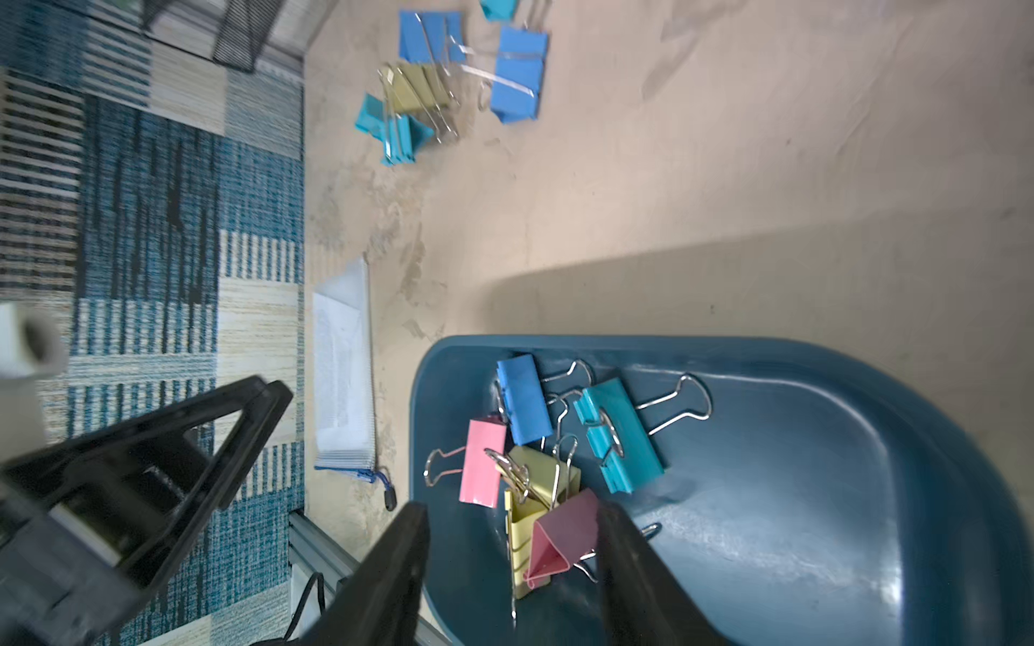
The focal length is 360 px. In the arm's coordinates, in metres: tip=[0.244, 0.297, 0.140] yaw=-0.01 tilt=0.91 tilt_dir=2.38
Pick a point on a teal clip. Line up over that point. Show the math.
Teal clip: at (619, 442)
Going straight down, the gripper lands at: (683, 447)
Error right in the picture ≈ -0.023 m
Error up in the picture ≈ 0.003 m
Picture right, in the arm's axes = (cos(yaw), sin(yaw)) = (cos(-0.01), sin(-0.01)) = (1.000, -0.010)
Picture up, in the arm's axes = (-sin(yaw), cos(yaw)) = (0.010, 1.000)
Move = error right × picture right + error up × picture up = -0.023 × (1.000, -0.010) + 0.003 × (0.010, 1.000) = (-0.023, 0.003) m
New position = tip + move = (0.244, 0.297) + (-0.023, 0.003) = (0.221, 0.300) m
Length of the move = √((-0.023)² + 0.003²) = 0.023 m
Lined up already (within 0.02 m)? 0.023 ≥ 0.02, so no
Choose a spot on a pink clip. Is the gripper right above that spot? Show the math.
Pink clip: at (565, 528)
Going straight down, the gripper lands at: (683, 447)
Error right in the picture ≈ -0.048 m
Error up in the picture ≈ -0.039 m
Picture right, in the arm's axes = (cos(yaw), sin(yaw)) = (cos(-0.01), sin(-0.01)) = (1.000, -0.010)
Picture up, in the arm's axes = (-sin(yaw), cos(yaw)) = (0.010, 1.000)
Move = error right × picture right + error up × picture up = -0.048 × (1.000, -0.010) + (-0.039) × (0.010, 1.000) = (-0.048, -0.039) m
New position = tip + move = (0.244, 0.297) + (-0.048, -0.039) = (0.196, 0.258) m
Length of the move = √((-0.048)² + (-0.039)²) = 0.062 m
Lined up (within 0.02 m)? 0.062 ≥ 0.02, so no
